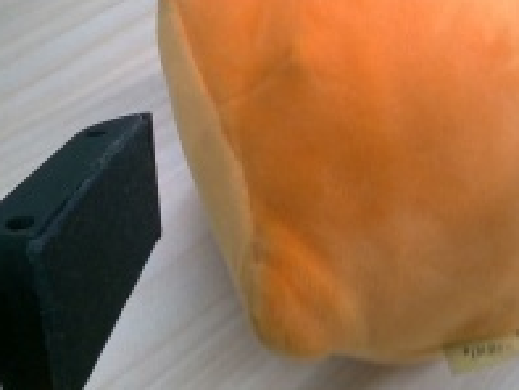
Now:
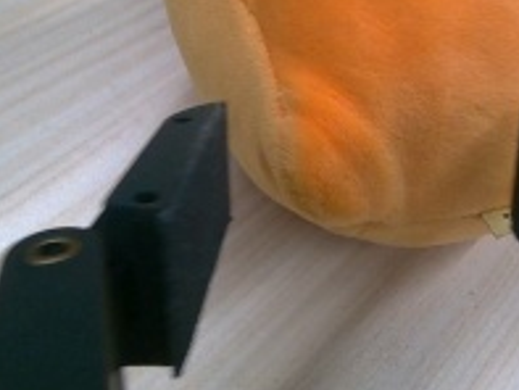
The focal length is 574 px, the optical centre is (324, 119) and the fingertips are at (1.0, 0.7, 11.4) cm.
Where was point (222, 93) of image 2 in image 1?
[214, 220]
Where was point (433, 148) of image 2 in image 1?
[391, 298]
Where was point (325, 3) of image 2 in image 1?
[296, 165]
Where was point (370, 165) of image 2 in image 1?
[330, 313]
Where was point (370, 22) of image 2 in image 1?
[334, 186]
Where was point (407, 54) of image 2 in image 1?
[366, 216]
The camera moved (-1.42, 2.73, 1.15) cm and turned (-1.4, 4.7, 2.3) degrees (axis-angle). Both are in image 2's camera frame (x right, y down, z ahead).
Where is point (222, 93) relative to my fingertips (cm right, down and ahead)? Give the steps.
Same point in image 1: (214, 220)
Lens distortion: small
Without the rotation = (214, 220) rotated by (1.4, -4.7, -2.3) degrees = (169, 213)
Parallax in y = 213 - 93 = 120 px
Pixels from centre = 213 - 119 = 94 px
Depth = (focal length · move down - pixels from centre · move ahead) / parallax = (574 · 2.73 - 94 · 1.15) / 120 = (1567.02 - 108.1) / 120 = 1458.92 / 120 = 12.2 cm
Right of the camera = (x - centre x) · depth / focal length = (222 - 324) · 12.2 / 574 = -2.2 cm
Down from the camera = (y - centre y) · depth / focal length = (93 - 119) · 12.2 / 574 = -0.6 cm
Offset = (right, down, depth) - fingertips = (-2.2, -0.6, 12.2) - (1.0, 0.7, 11.4) = (-3.2, -1.3, 0.8) cm
Between the fingers? maybe
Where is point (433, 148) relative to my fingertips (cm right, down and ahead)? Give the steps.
Same point in image 1: (391, 298)
Lens distortion: small
Without the rotation = (391, 298) rotated by (1.4, -4.7, -2.3) degrees = (350, 280)
Parallax in y = 280 - 148 = 132 px
Pixels from centre = 280 - 119 = 161 px
Depth = (focal length · move down - pixels from centre · move ahead) / parallax = (574 · 2.73 - 161 · 1.15) / 132 = (1567.02 - 185.15) / 132 = 1381.87 / 132 = 10.5 cm
Right of the camera = (x - centre x) · depth / focal length = (433 - 324) · 10.5 / 574 = 2.0 cm
Down from the camera = (y - centre y) · depth / focal length = (148 - 119) · 10.5 / 574 = 0.5 cm
Offset = (right, down, depth) - fingertips = (2.0, 0.5, 10.5) - (1.0, 0.7, 11.4) = (1.0, -0.2, -0.9) cm
Between the fingers? yes
